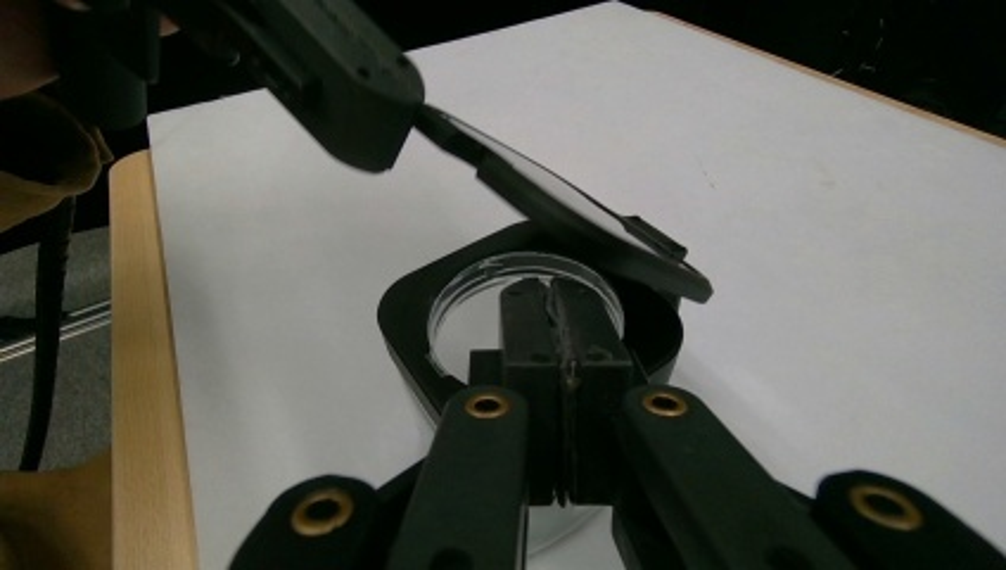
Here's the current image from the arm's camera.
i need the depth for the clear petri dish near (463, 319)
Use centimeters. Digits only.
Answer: 16.1
